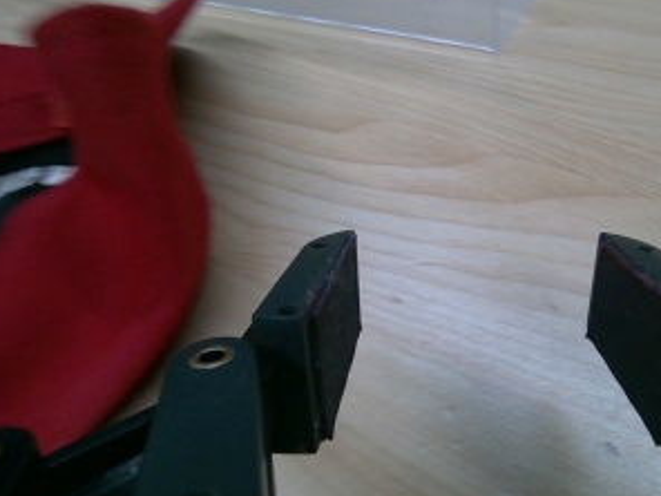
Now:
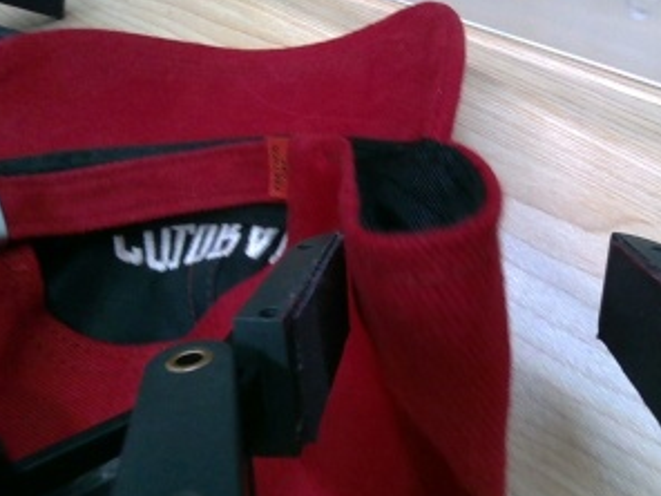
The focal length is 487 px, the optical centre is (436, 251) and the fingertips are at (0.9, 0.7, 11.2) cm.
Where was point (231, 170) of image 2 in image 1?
[20, 116]
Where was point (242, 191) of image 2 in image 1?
[30, 133]
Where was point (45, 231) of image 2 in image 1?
out of view
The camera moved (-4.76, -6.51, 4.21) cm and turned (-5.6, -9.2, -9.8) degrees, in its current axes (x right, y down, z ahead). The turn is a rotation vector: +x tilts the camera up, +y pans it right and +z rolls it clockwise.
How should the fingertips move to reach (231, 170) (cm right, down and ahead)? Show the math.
Match in image 1: (20, 116)
Lens distortion: small
Corrected for the turn = (20, 116) rotated by (5.6, 9.2, 9.8) degrees = (157, 23)
Shift in y = 23 − 170 = -147 px
Pixels from centre = 23 − 251 = -228 px
Depth = (focal length × move down − pixels from centre × move ahead) ÷ shift = (487 × (-6.51) − (-228) × 4.21) ÷ (-147) = (-3170.37 − (-959.88)) ÷ (-147) = -2210.49 ÷ (-147) = 15.0 cm
Right of the camera = (x − centre x) × depth ÷ focal length = (231 − 436) × 15.0 ÷ 487 = -6.3 cm
Down from the camera = (y − centre y) × depth ÷ focal length = (170 − 251) × 15.0 ÷ 487 = -2.5 cm
Offset = (right, down, depth) − fingertips = (-6.3, -2.5, 15.0) − (0.9, 0.7, 11.2) = (-7.2, -3.2, 3.8) cm
Between the fingers? no
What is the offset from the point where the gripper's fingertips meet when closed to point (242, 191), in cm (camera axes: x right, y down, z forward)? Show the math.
Match in image 1: (30, 133)
Lens distortion: small
Corrected for the turn = (30, 133) rotated by (5.6, 9.2, 9.8) degrees = (164, 40)
Shift in y = 40 − 191 = -151 px
Pixels from centre = 40 − 251 = -211 px
Depth = (focal length × move down − pixels from centre × move ahead) ÷ shift = (487 × (-6.51) − (-211) × 4.21) ÷ (-151) = (-3170.37 − (-888.31)) ÷ (-151) = -2282.06 ÷ (-151) = 15.1 cm
Right of the camera = (x − centre x) × depth ÷ focal length = (242 − 436) × 15.1 ÷ 487 = -6.0 cm
Down from the camera = (y − centre y) × depth ÷ focal length = (191 − 251) × 15.1 ÷ 487 = -1.9 cm
Offset = (right, down, depth) − fingertips = (-6.0, -1.9, 15.1) − (0.9, 0.7, 11.2) = (-6.9, -2.6, 3.9) cm
Between the fingers? no
